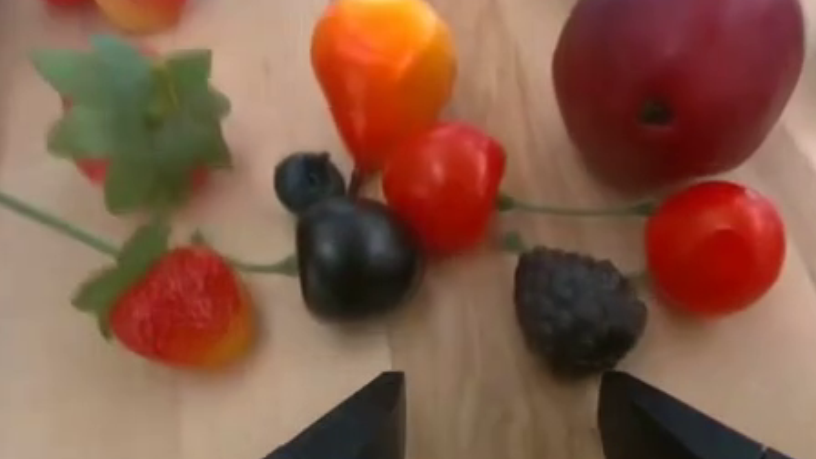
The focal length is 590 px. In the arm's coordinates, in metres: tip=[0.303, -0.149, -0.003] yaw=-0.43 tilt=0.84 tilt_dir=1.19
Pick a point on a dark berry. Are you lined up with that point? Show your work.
Dark berry: at (574, 295)
Spot straight below the gripper: (512, 409)
Gap right in the picture ≈ 0.011 m
Gap up in the picture ≈ 0.016 m
Picture right, in the arm's axes = (cos(yaw), sin(yaw)) = (cos(-0.43), sin(-0.43)) = (0.909, -0.417)
Picture up, in the arm's axes = (-sin(yaw), cos(yaw)) = (0.417, 0.909)
Move = gap right × picture right + gap up × picture up = 0.011 × (0.909, -0.417) + 0.016 × (0.417, 0.909) = (0.017, 0.010) m
New position = tip + move = (0.303, -0.149) + (0.017, 0.010) = (0.320, -0.139) m
Distance to move = √(0.017² + 0.010²) = 0.01972 m
Lined up (within 0.02 m)? 0.01972 < 0.02, so yes
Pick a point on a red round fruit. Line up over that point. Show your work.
Red round fruit: at (716, 243)
Spot straight below the gripper: (512, 409)
Gap right in the picture ≈ 0.039 m
Gap up in the picture ≈ 0.026 m
Picture right, in the arm's axes = (cos(yaw), sin(yaw)) = (cos(-0.43), sin(-0.43)) = (0.909, -0.417)
Picture up, in the arm's axes = (-sin(yaw), cos(yaw)) = (0.417, 0.909)
Move = gap right × picture right + gap up × picture up = 0.039 × (0.909, -0.417) + 0.026 × (0.417, 0.909) = (0.046, 0.007) m
New position = tip + move = (0.303, -0.149) + (0.046, 0.007) = (0.349, -0.142) m
Distance to move = √(0.046² + 0.007²) = 0.047 m
Lined up to begin with (within 0.02 m)? 0.047 ≥ 0.02, so no
